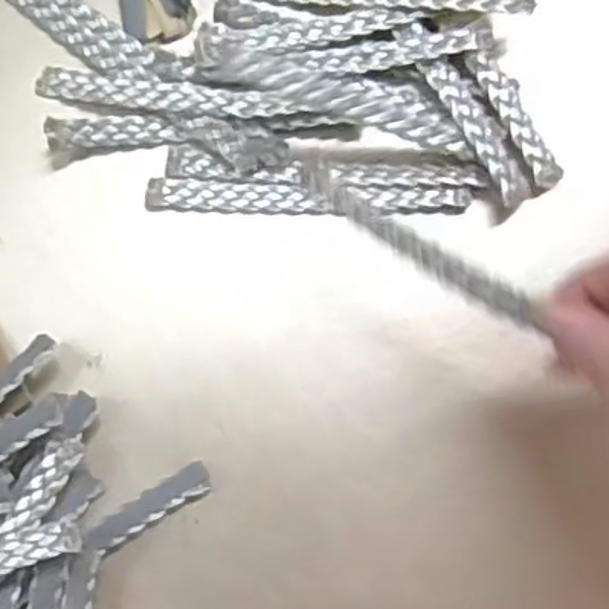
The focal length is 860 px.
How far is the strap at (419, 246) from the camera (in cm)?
30.6
